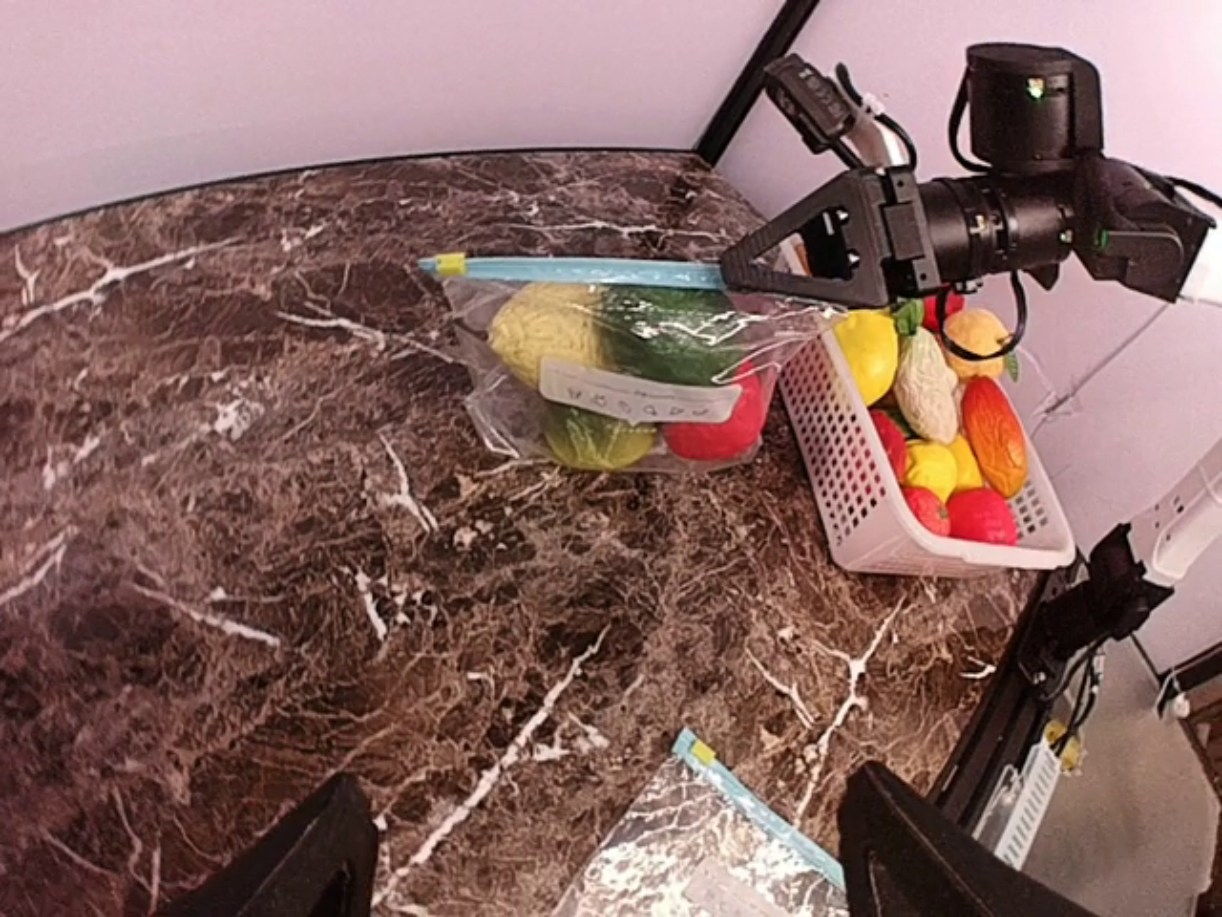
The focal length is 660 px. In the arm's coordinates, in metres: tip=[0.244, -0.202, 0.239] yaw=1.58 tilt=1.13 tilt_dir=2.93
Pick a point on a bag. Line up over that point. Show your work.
Bag: pixel (613, 363)
Spot straight below the gripper: (400, 859)
Offset right in the image ≈ 0.061 m
Offset up in the image ≈ 0.236 m
Image right, in the arm's axes = (cos(yaw), sin(yaw)) = (cos(1.58), sin(1.58)) = (-0.009, 1.000)
Image up, in the arm's axes = (-sin(yaw), cos(yaw)) = (-1.000, -0.009)
Move = offset right × image right + offset up × image up = 0.061 × (-0.009, 1.000) + 0.236 × (-1.000, -0.009) = (-0.237, 0.059) m
Goal = tip + move = (0.244, -0.202) + (-0.237, 0.059) = (0.007, -0.143) m
Length of the move = √((-0.237)² + 0.059²) = 0.244 m
Lined up already (within 0.02 m)? 0.244 ≥ 0.02, so no
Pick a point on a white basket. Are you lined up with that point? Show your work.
White basket: pixel (875, 535)
Spot straight below the gripper: (400, 859)
Offset right in the image ≈ 0.285 m
Offset up in the image ≈ 0.208 m
Image right, in the arm's axes = (cos(yaw), sin(yaw)) = (cos(1.58), sin(1.58)) = (-0.009, 1.000)
Image up, in the arm's axes = (-sin(yaw), cos(yaw)) = (-1.000, -0.009)
Move = offset right × image right + offset up × image up = 0.285 × (-0.009, 1.000) + 0.208 × (-1.000, -0.009) = (-0.211, 0.283) m
Goal = tip + move = (0.244, -0.202) + (-0.211, 0.283) = (0.033, 0.081) m
Length of the move = √((-0.211)² + 0.283²) = 0.353 m
Lined up (within 0.02 m)? 0.353 ≥ 0.02, so no
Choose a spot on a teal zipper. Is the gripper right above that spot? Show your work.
Teal zipper: pixel (684, 276)
Spot straight below the gripper: (400, 859)
Offset right in the image ≈ 0.076 m
Offset up in the image ≈ 0.256 m
Image right, in the arm's axes = (cos(yaw), sin(yaw)) = (cos(1.58), sin(1.58)) = (-0.009, 1.000)
Image up, in the arm's axes = (-sin(yaw), cos(yaw)) = (-1.000, -0.009)
Move = offset right × image right + offset up × image up = 0.076 × (-0.009, 1.000) + 0.256 × (-1.000, -0.009) = (-0.257, 0.074) m
Goal = tip + move = (0.244, -0.202) + (-0.257, 0.074) = (-0.013, -0.128) m
Length of the move = √((-0.257)² + 0.074²) = 0.267 m
Lined up (within 0.02 m)? 0.267 ≥ 0.02, so no
